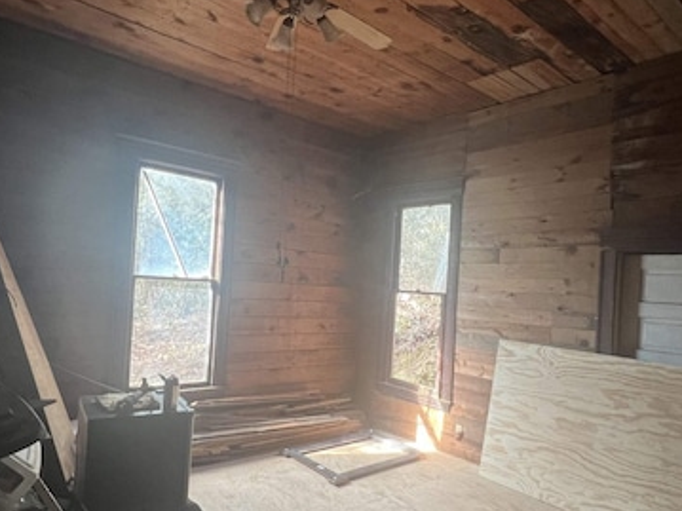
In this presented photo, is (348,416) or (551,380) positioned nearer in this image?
(551,380)

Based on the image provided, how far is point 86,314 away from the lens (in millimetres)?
3333

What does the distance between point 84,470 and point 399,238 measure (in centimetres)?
332

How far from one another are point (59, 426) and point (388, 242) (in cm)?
314

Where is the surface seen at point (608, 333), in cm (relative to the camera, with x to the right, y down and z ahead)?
(179, 53, 308)

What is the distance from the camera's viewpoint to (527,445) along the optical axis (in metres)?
3.15

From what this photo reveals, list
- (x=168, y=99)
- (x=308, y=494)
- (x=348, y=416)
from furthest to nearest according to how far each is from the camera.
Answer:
(x=348, y=416)
(x=168, y=99)
(x=308, y=494)

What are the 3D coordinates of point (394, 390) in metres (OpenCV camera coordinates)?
(0.52, 1.30, 4.45)

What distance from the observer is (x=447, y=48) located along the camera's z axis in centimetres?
310

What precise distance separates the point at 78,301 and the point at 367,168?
2.90 m

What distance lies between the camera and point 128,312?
137 inches

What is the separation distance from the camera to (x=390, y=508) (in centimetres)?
287

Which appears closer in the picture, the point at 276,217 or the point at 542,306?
the point at 542,306

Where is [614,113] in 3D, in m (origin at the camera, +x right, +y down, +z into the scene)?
(1.87, -0.96, 3.24)

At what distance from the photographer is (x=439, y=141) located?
14.3 ft

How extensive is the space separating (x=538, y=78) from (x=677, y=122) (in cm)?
94

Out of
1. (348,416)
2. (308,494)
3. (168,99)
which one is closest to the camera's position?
(308,494)

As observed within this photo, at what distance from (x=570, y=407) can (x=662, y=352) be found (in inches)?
25.8

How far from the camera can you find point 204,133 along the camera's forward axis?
3919 millimetres

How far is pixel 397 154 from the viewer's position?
4.71m

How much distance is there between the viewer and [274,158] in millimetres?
4328

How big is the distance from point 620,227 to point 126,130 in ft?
11.5

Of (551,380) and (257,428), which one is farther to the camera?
(257,428)
